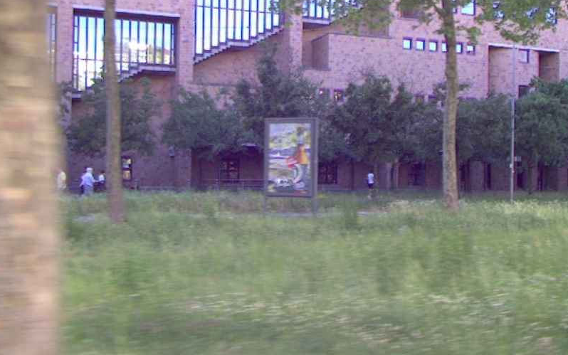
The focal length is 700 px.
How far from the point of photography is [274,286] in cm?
691

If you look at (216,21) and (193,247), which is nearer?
(193,247)

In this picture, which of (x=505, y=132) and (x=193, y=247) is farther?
(x=505, y=132)

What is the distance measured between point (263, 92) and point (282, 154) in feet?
44.7

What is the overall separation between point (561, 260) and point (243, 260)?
4.17m

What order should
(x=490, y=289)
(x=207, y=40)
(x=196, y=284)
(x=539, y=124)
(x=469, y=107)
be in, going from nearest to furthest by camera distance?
(x=490, y=289) → (x=196, y=284) → (x=469, y=107) → (x=539, y=124) → (x=207, y=40)

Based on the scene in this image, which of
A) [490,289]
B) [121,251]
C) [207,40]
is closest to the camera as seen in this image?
[121,251]

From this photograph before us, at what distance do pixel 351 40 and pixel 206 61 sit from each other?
11.5 metres

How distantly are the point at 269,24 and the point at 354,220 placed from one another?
4017 cm

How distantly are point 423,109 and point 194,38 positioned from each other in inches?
960

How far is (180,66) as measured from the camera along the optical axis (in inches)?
1998

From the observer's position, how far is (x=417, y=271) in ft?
23.9

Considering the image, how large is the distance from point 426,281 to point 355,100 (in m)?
26.6

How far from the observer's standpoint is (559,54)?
202 feet

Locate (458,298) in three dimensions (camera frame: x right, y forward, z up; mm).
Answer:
(1566, 6272, -1043)

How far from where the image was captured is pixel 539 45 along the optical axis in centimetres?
6140

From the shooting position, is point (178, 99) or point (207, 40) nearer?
point (178, 99)

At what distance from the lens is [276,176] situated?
1797 cm

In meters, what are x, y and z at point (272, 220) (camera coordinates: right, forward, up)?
(-0.24, 14.94, -0.89)

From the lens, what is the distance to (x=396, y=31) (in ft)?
185

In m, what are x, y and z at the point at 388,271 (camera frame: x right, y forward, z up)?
(1.06, 7.08, -0.91)

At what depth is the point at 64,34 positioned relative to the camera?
1897 inches

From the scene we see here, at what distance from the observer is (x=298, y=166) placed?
17.7 m
